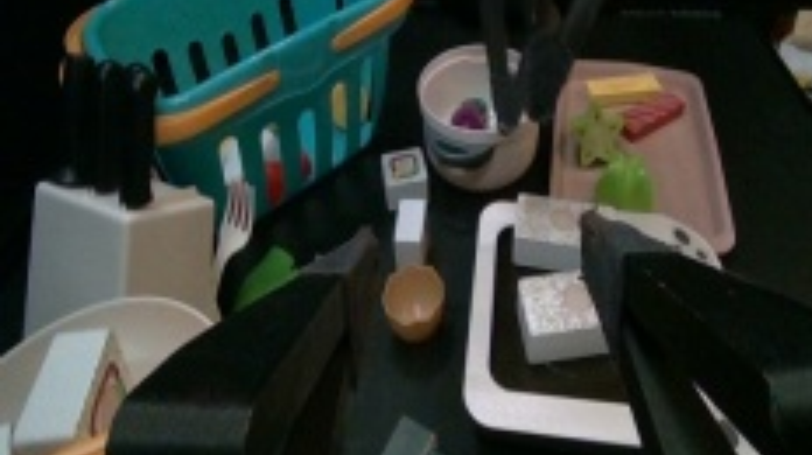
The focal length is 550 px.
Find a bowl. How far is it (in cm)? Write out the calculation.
Location: (411, 295)
Edges: (383, 304), (442, 304)
Span in pixels = 442 - 383 = 59 px
Actual span ≈ 4.0 cm
Depth = focal length · actual span / span in pixels = 550 · 4.0 / 59 = 37.3 cm
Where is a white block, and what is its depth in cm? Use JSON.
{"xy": [558, 316], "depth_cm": 32.2}
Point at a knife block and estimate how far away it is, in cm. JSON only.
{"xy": [89, 250], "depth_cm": 27.8}
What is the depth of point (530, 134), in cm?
45.5
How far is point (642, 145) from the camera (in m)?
0.49
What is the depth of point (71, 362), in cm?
19.8
